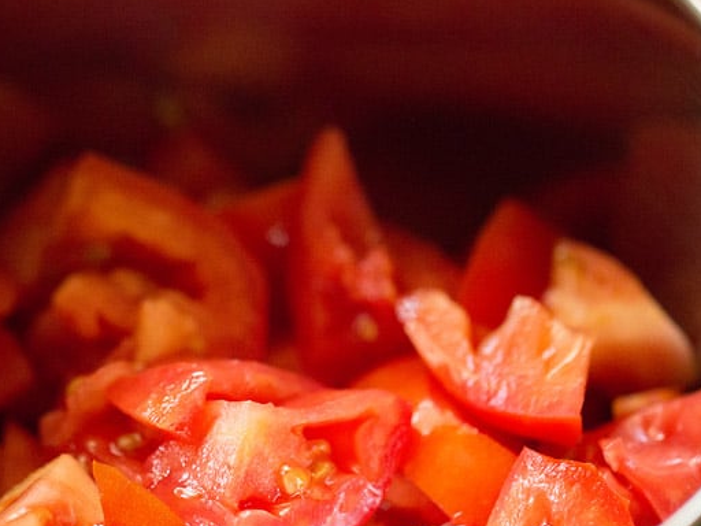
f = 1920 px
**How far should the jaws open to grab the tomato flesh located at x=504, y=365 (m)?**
0.025 m

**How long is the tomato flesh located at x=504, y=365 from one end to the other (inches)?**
1.6 in

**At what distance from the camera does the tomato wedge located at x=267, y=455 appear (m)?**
0.352 m

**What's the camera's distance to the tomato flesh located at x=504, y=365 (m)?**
0.373 m

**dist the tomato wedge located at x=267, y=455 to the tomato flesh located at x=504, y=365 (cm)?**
5.4 cm

